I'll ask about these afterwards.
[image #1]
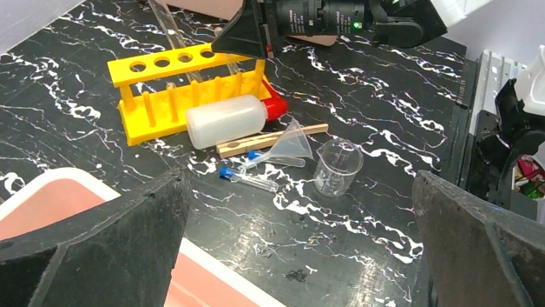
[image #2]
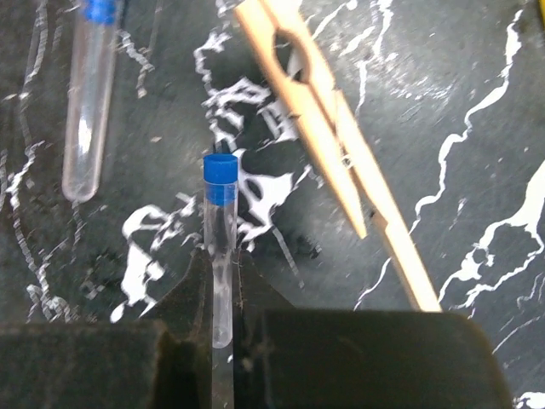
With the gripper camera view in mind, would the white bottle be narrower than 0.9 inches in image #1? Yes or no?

No

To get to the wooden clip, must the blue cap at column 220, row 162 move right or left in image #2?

Right

